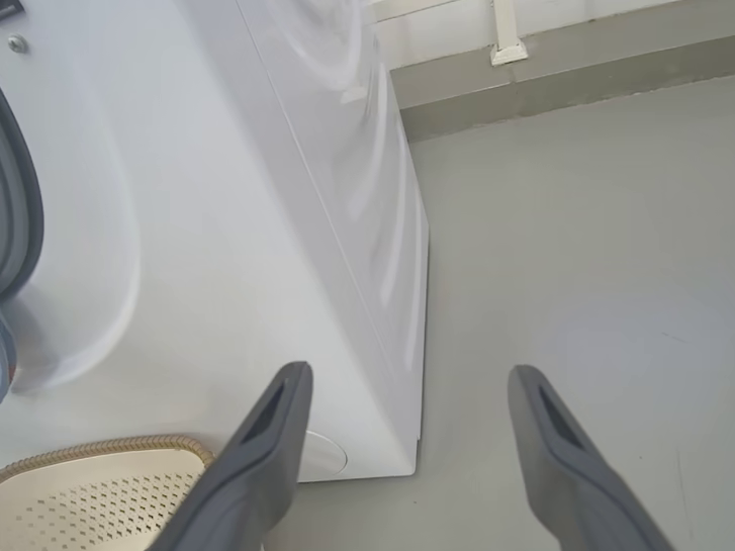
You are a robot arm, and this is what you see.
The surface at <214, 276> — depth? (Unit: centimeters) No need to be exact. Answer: 30 centimeters
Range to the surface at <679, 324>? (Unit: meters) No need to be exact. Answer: 0.49 meters
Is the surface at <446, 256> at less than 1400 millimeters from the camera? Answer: yes
